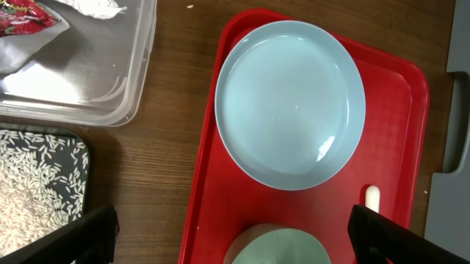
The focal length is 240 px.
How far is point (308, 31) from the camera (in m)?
0.268
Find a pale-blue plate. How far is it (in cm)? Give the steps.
Pixel: (289, 103)
Edges: (290, 20), (290, 190)
Size in the image = 190 − 20 = 170 px
Physical size ≈ 18.6 cm
Distance from the camera = focal length × physical size / size in the image = 240 × 18.6 / 170 = 26.3 cm
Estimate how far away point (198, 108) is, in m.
0.253
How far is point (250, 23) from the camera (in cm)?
25.8
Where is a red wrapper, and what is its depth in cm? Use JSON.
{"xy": [26, 15], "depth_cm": 17.8}
